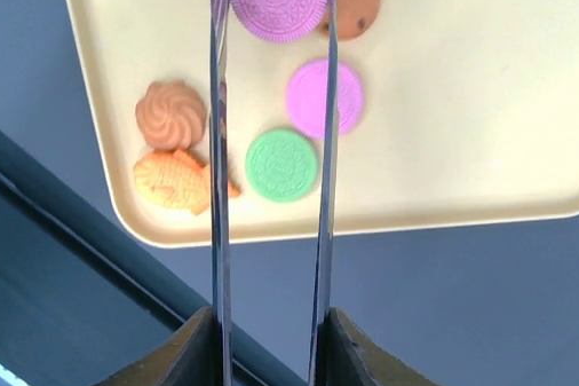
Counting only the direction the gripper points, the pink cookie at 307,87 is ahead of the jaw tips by 15.6 cm.
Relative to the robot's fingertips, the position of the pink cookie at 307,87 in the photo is higher.
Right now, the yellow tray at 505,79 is 20.3 cm from the gripper tips.
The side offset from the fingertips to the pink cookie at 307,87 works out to 1.8 cm to the right.
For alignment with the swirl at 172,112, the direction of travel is left.
